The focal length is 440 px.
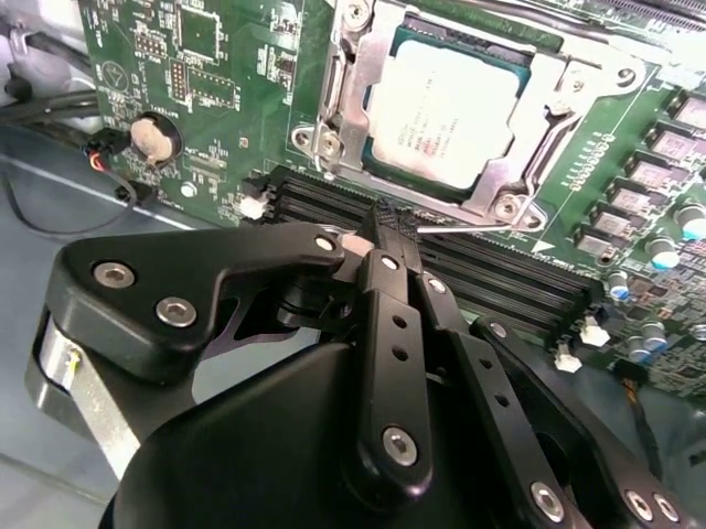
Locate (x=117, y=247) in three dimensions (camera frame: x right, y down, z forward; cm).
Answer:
(-4.1, -0.3, 7.7)

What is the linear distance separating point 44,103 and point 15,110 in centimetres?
1.9

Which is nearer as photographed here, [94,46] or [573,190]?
[573,190]

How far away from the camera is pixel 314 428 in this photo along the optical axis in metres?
0.067

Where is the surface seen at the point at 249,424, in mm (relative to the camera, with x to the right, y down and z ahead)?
(-15, 23, 63)

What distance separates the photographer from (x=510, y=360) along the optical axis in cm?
11.0

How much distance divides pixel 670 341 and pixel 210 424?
0.197 meters

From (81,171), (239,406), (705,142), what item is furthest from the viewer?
(81,171)

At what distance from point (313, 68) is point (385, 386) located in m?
0.122

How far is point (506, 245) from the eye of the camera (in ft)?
0.579

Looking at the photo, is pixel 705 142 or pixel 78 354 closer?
pixel 78 354

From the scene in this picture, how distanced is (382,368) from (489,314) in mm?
137

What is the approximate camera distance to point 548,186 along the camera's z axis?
15.5 centimetres

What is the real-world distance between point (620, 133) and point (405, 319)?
3.95 inches

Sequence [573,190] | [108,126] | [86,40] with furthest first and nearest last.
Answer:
[108,126] > [86,40] > [573,190]

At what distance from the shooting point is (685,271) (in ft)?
0.525

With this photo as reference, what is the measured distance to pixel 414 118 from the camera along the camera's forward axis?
14.6cm

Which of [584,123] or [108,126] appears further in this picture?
[108,126]

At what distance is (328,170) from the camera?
174mm

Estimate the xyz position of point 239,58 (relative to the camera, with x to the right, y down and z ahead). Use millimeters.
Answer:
(-41, -75, 160)

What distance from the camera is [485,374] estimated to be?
90 mm

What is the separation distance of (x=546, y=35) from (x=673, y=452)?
0.169 metres

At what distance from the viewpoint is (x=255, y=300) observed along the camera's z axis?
0.107 metres
